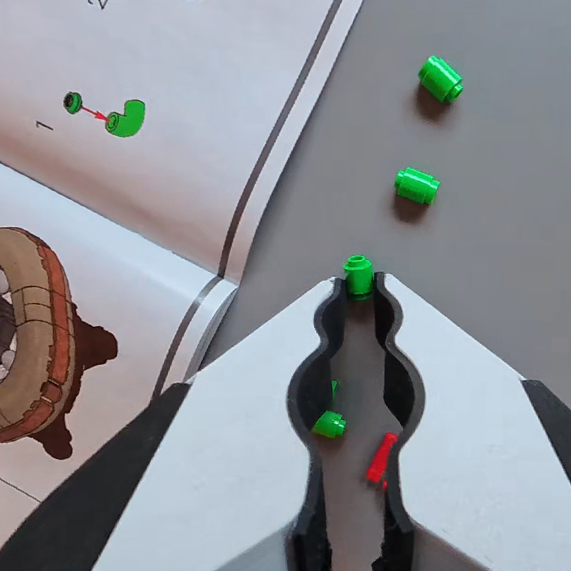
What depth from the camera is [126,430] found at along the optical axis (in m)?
0.089

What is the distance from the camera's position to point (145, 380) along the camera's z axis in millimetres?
168

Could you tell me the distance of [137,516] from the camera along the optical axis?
73 millimetres

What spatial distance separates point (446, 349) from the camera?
100 millimetres

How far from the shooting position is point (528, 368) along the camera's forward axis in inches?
5.60

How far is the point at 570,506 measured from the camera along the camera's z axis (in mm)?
65

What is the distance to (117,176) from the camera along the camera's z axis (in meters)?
0.169
